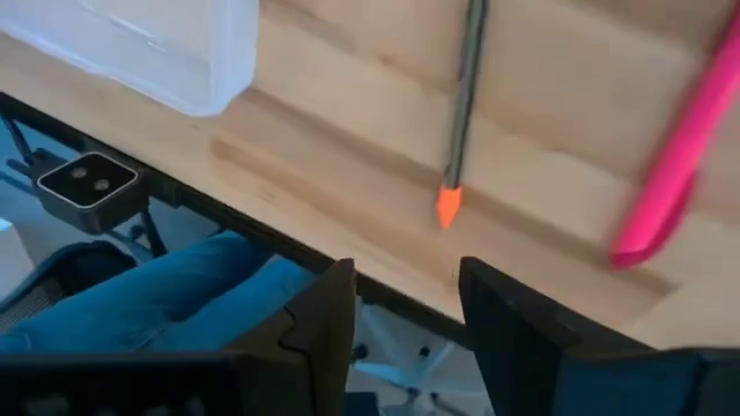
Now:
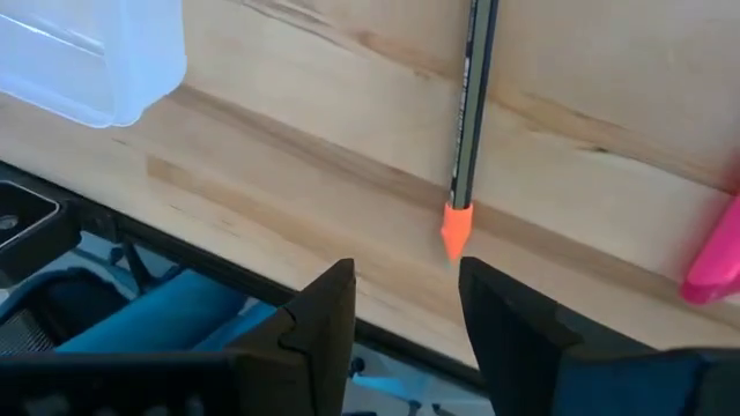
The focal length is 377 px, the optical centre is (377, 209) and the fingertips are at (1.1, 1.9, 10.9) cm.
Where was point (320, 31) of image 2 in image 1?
[355, 53]
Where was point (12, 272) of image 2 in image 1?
[102, 223]
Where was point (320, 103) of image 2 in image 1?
[351, 105]
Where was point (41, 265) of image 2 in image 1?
[120, 221]
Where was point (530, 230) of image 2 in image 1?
[503, 208]
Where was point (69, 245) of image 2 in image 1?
[141, 207]
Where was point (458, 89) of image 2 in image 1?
[452, 101]
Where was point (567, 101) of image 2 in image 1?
[532, 113]
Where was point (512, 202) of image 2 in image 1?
[490, 186]
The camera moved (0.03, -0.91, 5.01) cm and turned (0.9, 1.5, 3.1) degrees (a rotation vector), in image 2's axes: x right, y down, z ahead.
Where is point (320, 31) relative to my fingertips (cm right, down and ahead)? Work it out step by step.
Same point in image 1: (355, 53)
Lens distortion: small
With the camera's turn undone = (355, 53) rotated by (-0.9, -1.5, -3.1) degrees = (337, 61)
Parallax in y = 61 − 31 = 30 px
Pixels from centre = 61 − 209 = -148 px
Depth = (focal length × move down − pixels from centre × move ahead) / parallax = (377 × (-0.91) − (-148) × 5.01) / 30 = (-343.07 − (-741.48)) / 30 = 398.41 / 30 = 13.3 cm
Right of the camera = (x − centre x) × depth / focal length = (320 − 377) × 13.3 / 377 = -2.0 cm
Down from the camera = (y − centre y) × depth / focal length = (31 − 209) × 13.3 / 377 = -6.3 cm
Offset = (right, down, depth) − fingertips = (-2.0, -6.3, 13.3) − (1.1, 1.9, 10.9) = (-3.1, -8.2, 2.4) cm
If I closed now, would that point be between the fingertips? no
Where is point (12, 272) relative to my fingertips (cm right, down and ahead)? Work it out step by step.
Same point in image 1: (102, 223)
Lens distortion: small
With the camera's turn undone = (102, 223) rotated by (-0.9, -1.5, -3.1) degrees = (88, 245)
Parallax in x = 88 − 12 = 76 px
Pixels from centre = 88 − 377 = -289 px
Depth = (focal length × move right − pixels from centre × move ahead) / parallax = (377 × 0.03 − (-289) × 5.01) / 76 = (11.31 − (-1447.89)) / 76 = 1459.2 / 76 = 19.2 cm
Right of the camera ≈ -18.9 cm
Down from the camera ≈ 3.2 cm
Offset = (right, down, depth) − fingertips = (-18.9, 3.2, 19.2) − (1.1, 1.9, 10.9) = (-20.0, 1.3, 8.3) cm
If I closed now, would that point be between the fingertips? no
